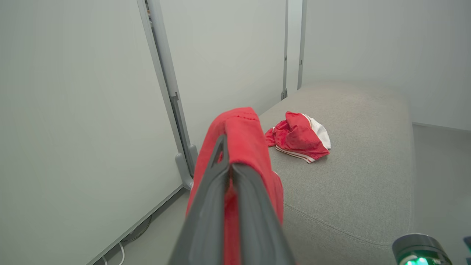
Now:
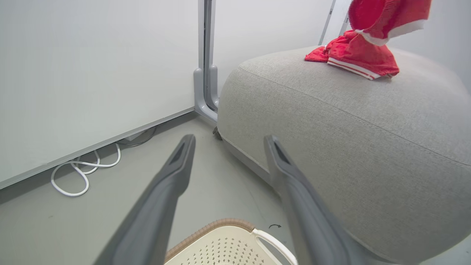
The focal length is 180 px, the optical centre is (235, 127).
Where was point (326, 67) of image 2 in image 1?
[275, 154]
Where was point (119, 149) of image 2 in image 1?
[122, 247]
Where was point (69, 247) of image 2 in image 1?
out of view
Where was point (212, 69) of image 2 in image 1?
[191, 148]
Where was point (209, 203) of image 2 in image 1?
out of view
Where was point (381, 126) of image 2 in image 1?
[316, 218]
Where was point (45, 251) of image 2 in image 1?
out of view
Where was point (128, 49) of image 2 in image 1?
[115, 168]
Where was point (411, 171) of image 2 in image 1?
[344, 255]
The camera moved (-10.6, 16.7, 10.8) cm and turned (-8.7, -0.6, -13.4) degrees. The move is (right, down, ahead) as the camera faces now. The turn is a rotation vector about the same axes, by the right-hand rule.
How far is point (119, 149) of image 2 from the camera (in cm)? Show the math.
Same point in image 1: (122, 247)
Lens distortion: too large to triangulate
Depth by eye ≈ 63.1 cm
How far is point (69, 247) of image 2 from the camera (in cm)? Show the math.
Same point in image 1: out of view, so can't triangulate
Depth by eye ≈ 38.6 cm
